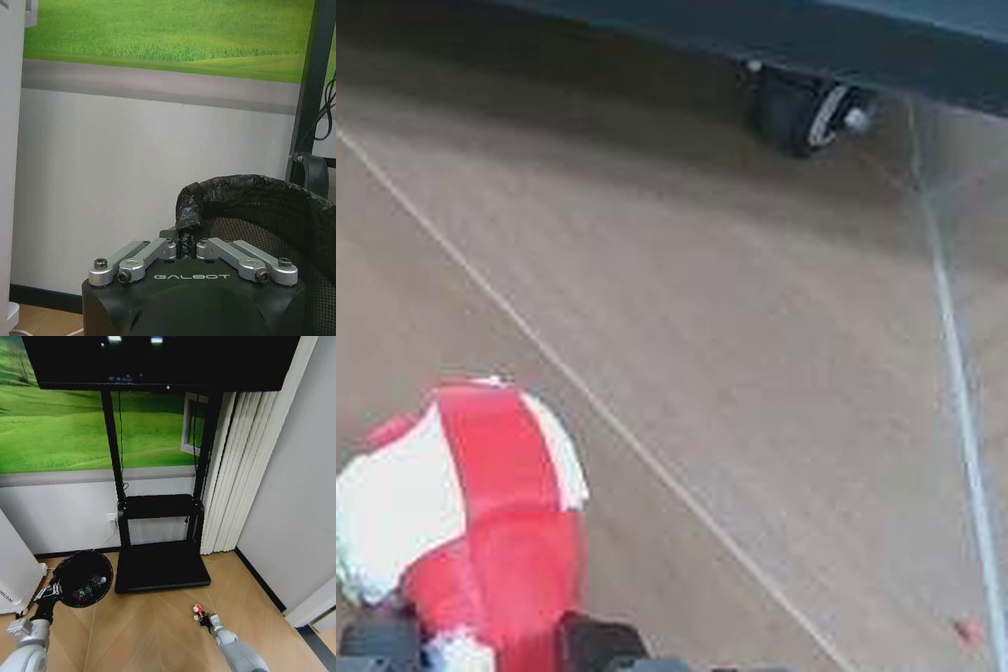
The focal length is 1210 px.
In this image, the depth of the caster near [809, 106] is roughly 37 centimeters.
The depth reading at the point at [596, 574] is 27 centimeters.
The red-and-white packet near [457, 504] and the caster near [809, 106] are 20 centimeters apart.
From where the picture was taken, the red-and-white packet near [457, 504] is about 20 centimeters away.
